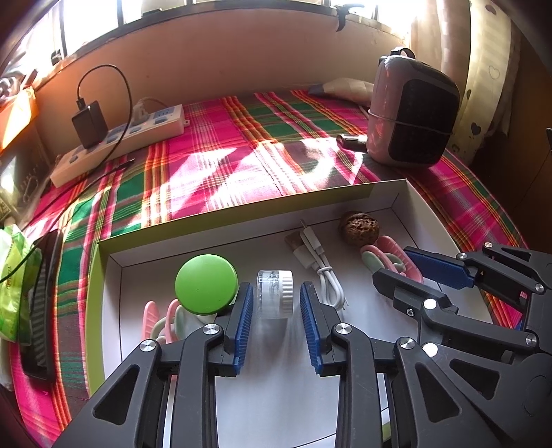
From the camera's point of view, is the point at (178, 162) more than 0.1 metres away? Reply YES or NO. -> YES
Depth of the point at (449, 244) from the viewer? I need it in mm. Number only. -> 116
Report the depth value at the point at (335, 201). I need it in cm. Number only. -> 14.5
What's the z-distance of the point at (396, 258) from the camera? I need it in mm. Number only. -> 129
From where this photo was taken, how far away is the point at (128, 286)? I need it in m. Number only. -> 0.124
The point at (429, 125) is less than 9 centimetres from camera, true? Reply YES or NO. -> NO
